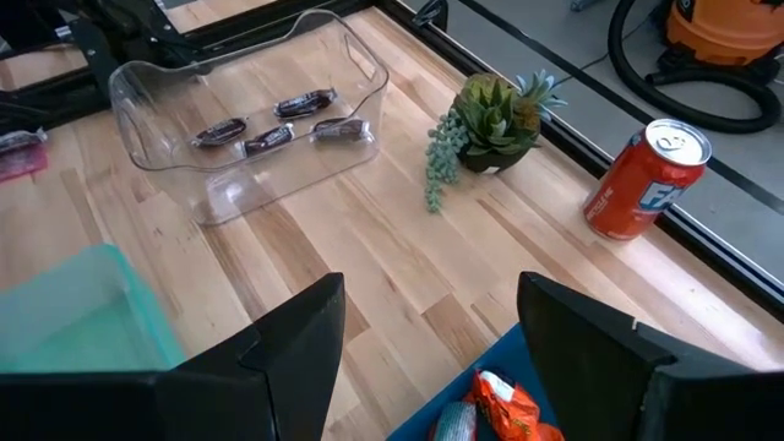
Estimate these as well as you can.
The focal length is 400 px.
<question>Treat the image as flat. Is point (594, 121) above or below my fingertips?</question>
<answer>above</answer>
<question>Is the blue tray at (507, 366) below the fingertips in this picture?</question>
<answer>yes</answer>
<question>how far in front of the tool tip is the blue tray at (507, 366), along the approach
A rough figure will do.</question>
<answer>0.19 m</answer>
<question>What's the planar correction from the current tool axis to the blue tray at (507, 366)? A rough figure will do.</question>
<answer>right 0.09 m, down 0.19 m</answer>
